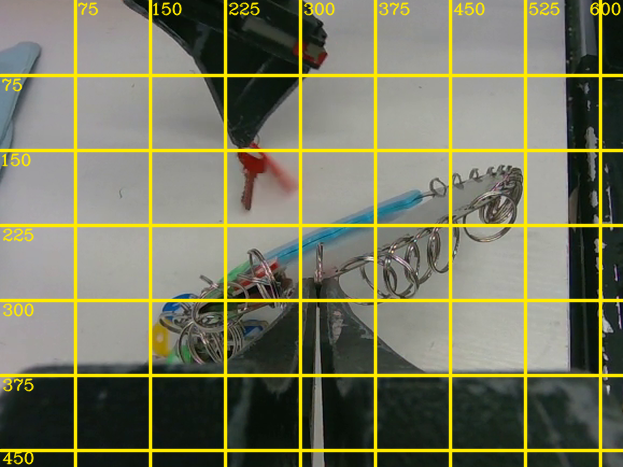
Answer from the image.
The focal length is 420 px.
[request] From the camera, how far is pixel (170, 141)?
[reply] 33.6 centimeters
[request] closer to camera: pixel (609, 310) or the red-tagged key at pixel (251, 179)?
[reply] Pixel (609, 310)
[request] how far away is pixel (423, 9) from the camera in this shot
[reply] 37.9 centimeters
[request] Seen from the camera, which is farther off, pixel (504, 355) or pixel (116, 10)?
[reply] Pixel (116, 10)
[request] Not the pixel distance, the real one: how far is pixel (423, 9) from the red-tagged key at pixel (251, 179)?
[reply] 23.7 centimeters
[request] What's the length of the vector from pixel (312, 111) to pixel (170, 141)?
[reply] 11.5 centimeters
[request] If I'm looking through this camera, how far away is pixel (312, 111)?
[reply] 33.0 centimeters
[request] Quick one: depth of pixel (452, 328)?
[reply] 22.5 centimeters
